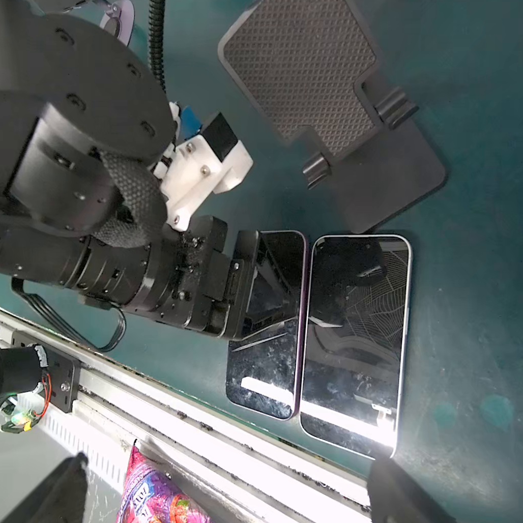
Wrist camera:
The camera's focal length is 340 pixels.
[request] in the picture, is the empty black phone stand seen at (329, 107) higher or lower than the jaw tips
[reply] The empty black phone stand seen at (329, 107) is higher in the picture.
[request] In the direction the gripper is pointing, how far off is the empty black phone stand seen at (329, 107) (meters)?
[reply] I'd say 0.159 m.
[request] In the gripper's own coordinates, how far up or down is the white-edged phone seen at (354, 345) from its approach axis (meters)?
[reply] Move 0.068 m down.
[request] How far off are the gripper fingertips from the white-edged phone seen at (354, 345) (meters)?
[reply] 0.187 m from the fingertips.
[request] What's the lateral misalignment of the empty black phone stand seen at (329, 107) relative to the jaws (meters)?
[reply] Should be 0.062 m right.
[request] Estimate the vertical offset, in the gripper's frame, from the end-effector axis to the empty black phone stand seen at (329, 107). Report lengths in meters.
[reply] Just 0.081 m up.
